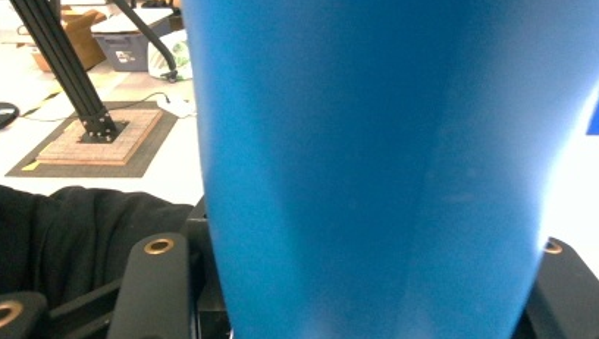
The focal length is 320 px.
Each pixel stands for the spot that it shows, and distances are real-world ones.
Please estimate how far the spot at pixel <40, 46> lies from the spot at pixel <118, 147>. About 48.8 cm
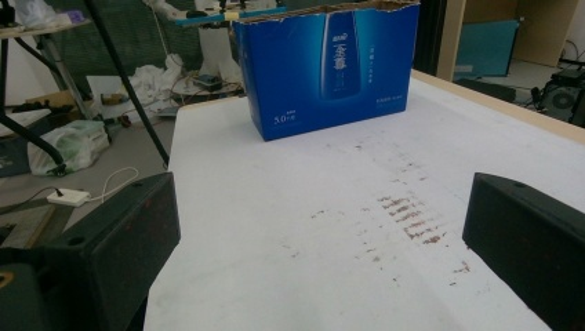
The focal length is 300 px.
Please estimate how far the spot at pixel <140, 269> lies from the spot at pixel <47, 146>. About 224.2 cm
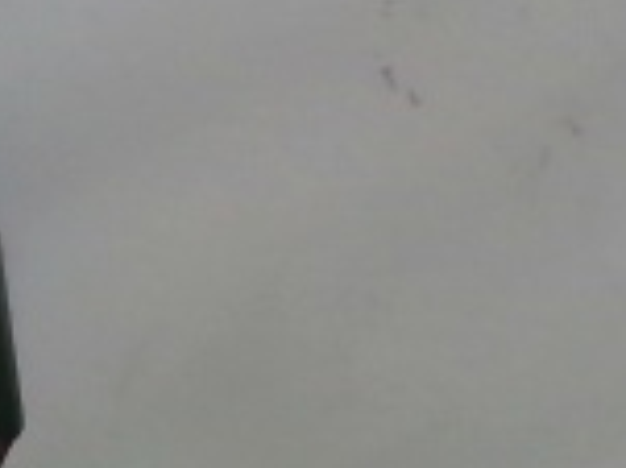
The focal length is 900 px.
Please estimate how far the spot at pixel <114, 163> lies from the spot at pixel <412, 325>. About 10.6 cm
